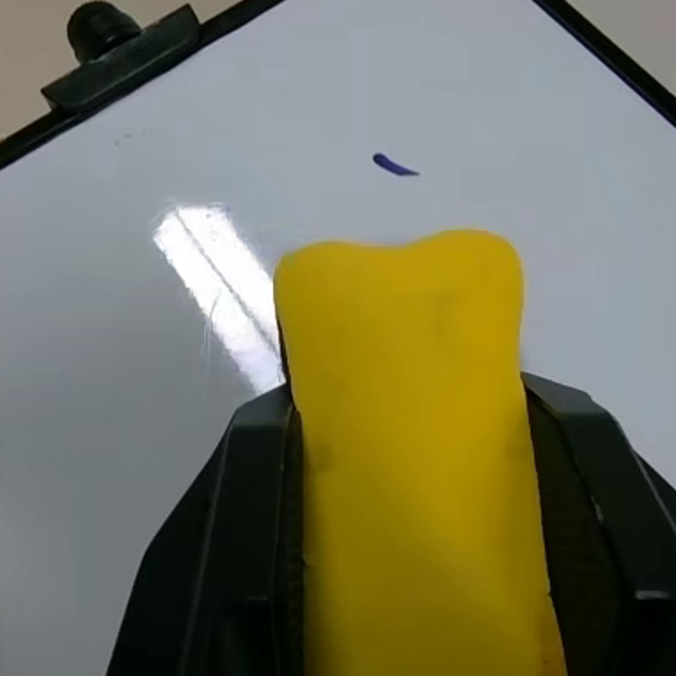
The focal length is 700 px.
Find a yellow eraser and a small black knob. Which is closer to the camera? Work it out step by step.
Yellow eraser: pixel (430, 632), depth ≈ 7.5 cm
Small black knob: pixel (100, 25), depth ≈ 13.0 cm
Compare the depths: 7.5 < 13.0
Closer: yellow eraser
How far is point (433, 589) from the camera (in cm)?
7.6
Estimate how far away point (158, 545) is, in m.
0.067
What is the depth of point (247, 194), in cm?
12.5
